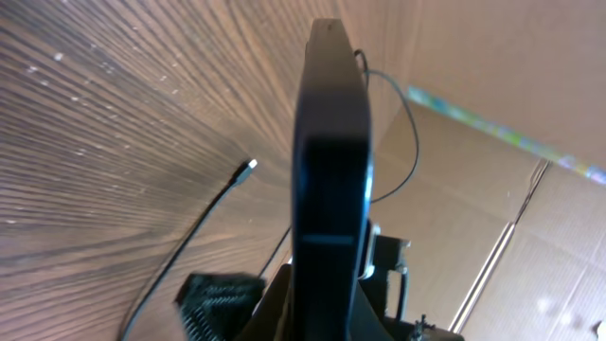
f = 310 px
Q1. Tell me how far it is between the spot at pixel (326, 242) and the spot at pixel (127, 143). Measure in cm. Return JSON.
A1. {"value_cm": 16.5}

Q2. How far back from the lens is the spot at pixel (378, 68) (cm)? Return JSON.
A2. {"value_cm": 54.4}

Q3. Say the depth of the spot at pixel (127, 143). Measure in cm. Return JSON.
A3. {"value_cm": 17.6}

